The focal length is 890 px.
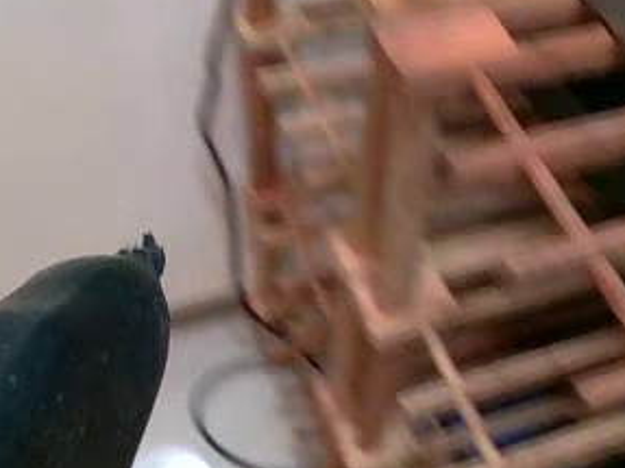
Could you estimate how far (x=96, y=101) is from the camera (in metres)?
0.647

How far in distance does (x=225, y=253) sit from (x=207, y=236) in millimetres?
37

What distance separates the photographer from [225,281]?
884 mm

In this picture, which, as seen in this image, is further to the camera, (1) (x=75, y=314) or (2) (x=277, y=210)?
(2) (x=277, y=210)

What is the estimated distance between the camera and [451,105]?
1.121 ft

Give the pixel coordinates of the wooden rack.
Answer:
[427,177]

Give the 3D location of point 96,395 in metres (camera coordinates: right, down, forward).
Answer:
(-0.019, 0.014, 0.080)

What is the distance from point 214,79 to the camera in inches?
26.04

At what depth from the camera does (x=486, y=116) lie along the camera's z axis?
33.3 centimetres

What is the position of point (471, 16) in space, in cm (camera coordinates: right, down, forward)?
(6.2, -8.4, 33.5)

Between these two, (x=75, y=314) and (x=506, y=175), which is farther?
(x=506, y=175)

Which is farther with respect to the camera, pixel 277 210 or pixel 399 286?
pixel 277 210

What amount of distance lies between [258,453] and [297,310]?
0.465 ft

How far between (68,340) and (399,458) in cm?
53.7

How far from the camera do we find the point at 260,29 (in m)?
0.612

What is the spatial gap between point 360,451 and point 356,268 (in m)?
0.185

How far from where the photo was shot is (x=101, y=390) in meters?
0.081

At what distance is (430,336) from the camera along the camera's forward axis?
45.4cm
